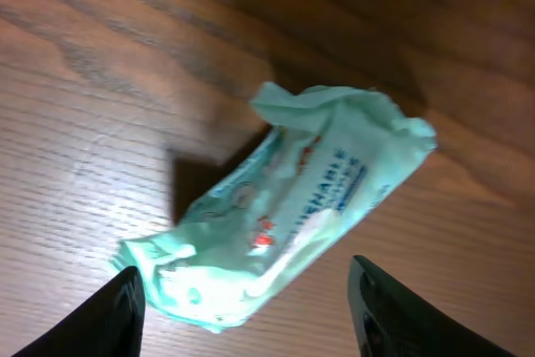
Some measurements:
For alignment with the green packet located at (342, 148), the direction of travel is right.
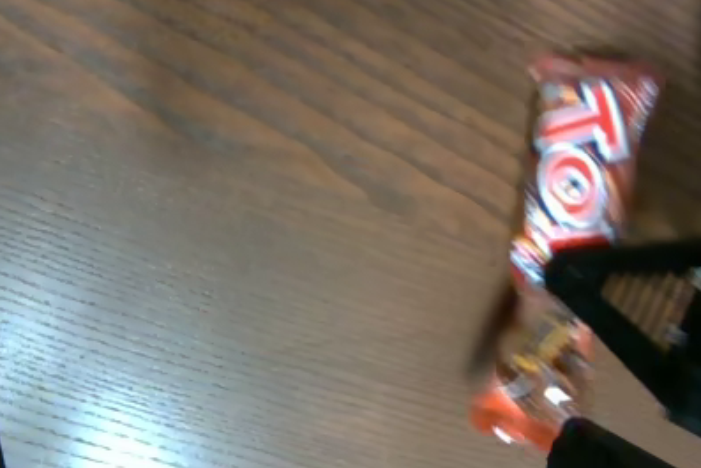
For alignment with the snack bar wrapper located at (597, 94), the direction of travel is right.
